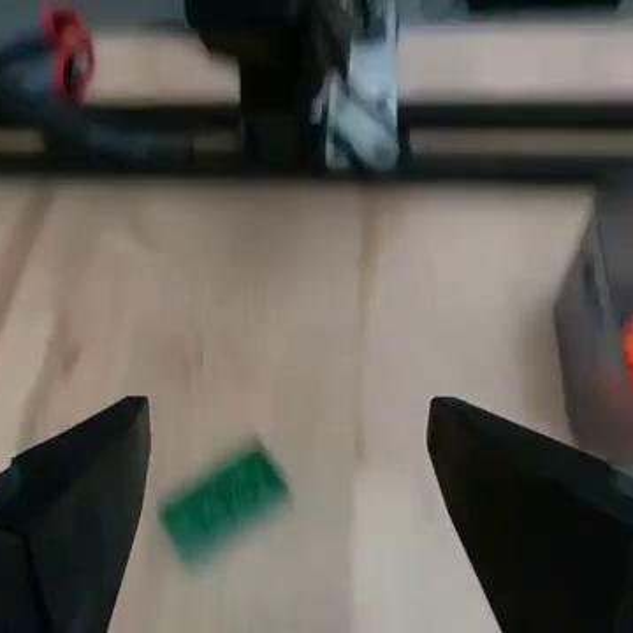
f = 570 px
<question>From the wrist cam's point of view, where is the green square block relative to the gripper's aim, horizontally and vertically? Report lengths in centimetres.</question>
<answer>1.5 cm to the left / 12.9 cm down</answer>
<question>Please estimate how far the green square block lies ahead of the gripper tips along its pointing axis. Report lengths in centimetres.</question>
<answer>13.9 cm</answer>
